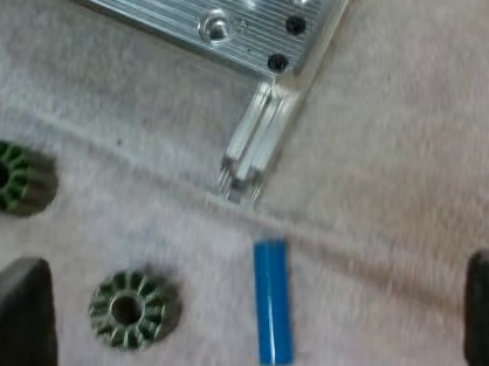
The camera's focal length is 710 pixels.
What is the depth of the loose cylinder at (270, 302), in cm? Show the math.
Real size ≈ 1.8 cm
Opposite edges: (256, 303), (288, 301)
Apparent size = √((288 - 256)² + (303 - 301)²) = 32 px
Distance = focal length × real size / apparent size = 710 × 1.8 / 32 = 39.9 cm
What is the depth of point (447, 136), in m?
0.396
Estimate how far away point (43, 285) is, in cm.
10.1
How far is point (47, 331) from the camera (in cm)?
10.2
